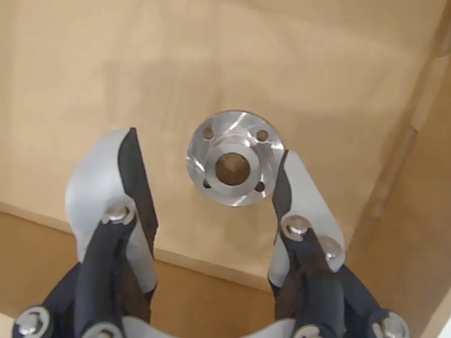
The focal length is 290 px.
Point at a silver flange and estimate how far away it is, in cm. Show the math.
Location: (230, 163)
Opposite edges: (221, 203), (246, 111)
Apparent size = sqrt((246 - 221)**2 + (203 - 111)**2) = 95 px
Actual size ~ 5.2 cm
Depth = focal length * actual size / apparent size = 290 * 5.2 / 95 = 15.9 cm
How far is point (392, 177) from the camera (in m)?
0.162
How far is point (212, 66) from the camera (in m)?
0.159
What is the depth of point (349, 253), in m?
0.181
